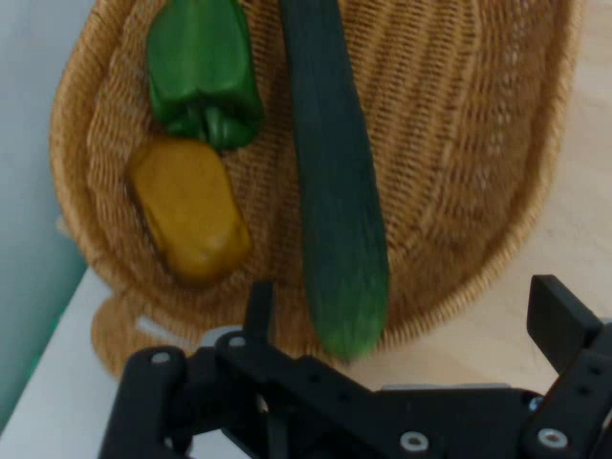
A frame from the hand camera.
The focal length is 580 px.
**Question:** How long does the yellow-orange vegetable measure from end to end? Give it in centimetres.
**Answer:** 8.7

**Question:** Length of the straight line joining the yellow-orange vegetable seen at (189,211) and the cucumber seen at (335,182)? Give it in centimetres.
**Answer:** 8.3

**Question:** How far should the jaws open to grab the yellow-orange vegetable? Give it in centimetres.
**Answer:** 4.8

**Question:** Do you think the cucumber or the basket is closer to the camera?
**Answer:** cucumber

**Question:** What's the z-distance of the green pepper from the camera? Give it in centimetres.
**Answer:** 32.1

